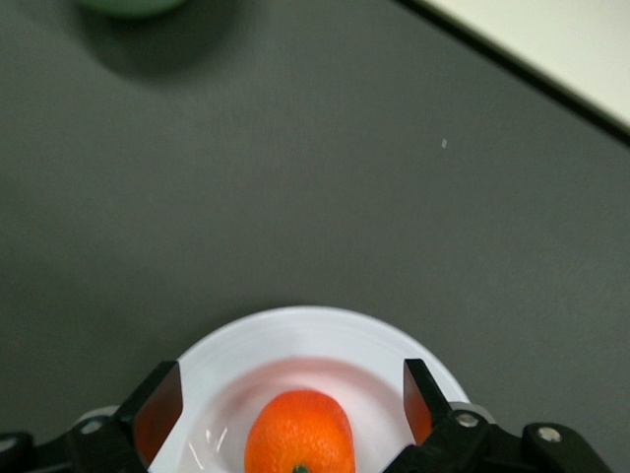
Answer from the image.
[INFO] the plate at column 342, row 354 left/right of gripper: Right
[INFO] the orange offset from fingertips along pointing direction: 3 cm
[INFO] Camera frame vertical offset sign from the tool axis for the orange: Down
[INFO] sensor-to-plate distance: 24 cm
